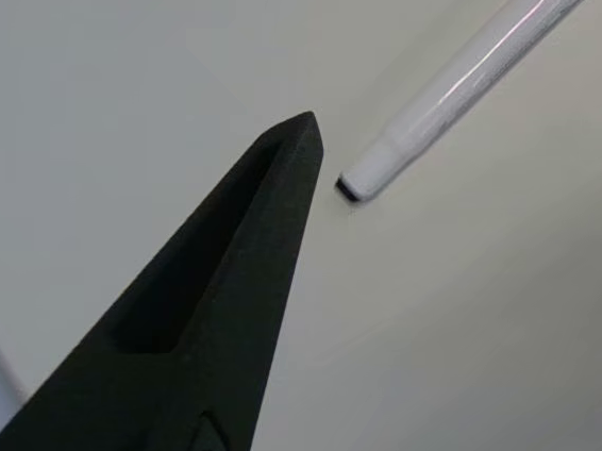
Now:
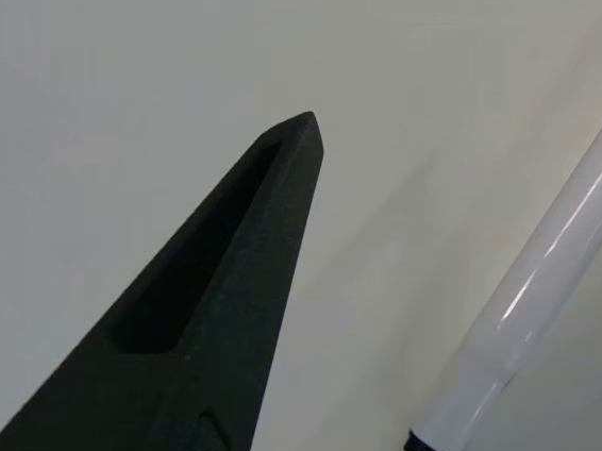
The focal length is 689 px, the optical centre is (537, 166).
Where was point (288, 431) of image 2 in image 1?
hidden
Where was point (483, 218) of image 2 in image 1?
[418, 55]
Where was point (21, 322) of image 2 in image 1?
[119, 60]
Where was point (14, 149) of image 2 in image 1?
out of view
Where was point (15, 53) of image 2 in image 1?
out of view
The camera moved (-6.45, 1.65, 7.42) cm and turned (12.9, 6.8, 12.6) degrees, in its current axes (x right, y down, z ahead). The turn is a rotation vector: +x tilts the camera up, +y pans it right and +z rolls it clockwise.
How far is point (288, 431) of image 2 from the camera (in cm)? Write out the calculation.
Match in image 1: hidden, so can't triangulate
Depth: about 18.0 cm
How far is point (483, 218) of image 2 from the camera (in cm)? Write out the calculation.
Match in image 1: (418, 55)
Lens distortion: small
Without the rotation = (418, 55) rotated by (-12.9, -6.8, -12.6) degrees = (328, 248)
Disparity in x = 328 - 483 = -155 px
Pixels from centre = 328 - 537 = -209 px
Depth = (focal length * move right - pixels from centre * move ahead) / disparity = (689 * (-6.45) - (-209) * 7.42) / (-155) = (-4444.05 - (-1550.78)) / (-155) = -2893.27 / (-155) = 18.7 cm
